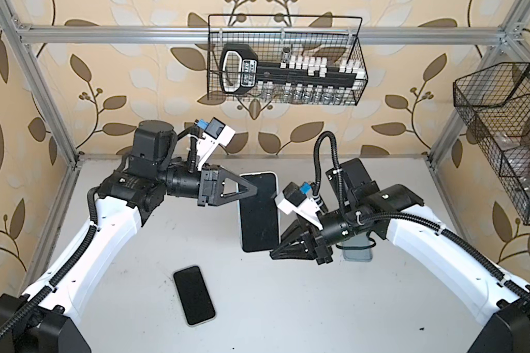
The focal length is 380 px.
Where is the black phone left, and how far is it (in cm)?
(195, 298), 92.0 cm
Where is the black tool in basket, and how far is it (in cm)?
(241, 70), 84.7 cm
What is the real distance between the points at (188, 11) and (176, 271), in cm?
63.6
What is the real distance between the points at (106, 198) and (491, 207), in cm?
97.8
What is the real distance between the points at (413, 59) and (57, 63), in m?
0.939
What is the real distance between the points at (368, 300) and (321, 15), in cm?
69.3
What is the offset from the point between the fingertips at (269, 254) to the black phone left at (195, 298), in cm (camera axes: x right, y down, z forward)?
-15.8, 13.7, 20.2
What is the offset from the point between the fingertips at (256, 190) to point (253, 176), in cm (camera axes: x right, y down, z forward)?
-0.5, -2.4, 0.1
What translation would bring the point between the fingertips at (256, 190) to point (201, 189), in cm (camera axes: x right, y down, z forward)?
-9.3, -0.1, -4.8
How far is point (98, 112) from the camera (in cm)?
113.5
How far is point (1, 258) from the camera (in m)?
0.912
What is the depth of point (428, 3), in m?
0.883
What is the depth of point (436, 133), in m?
1.184
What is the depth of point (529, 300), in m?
0.431
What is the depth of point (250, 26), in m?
0.923
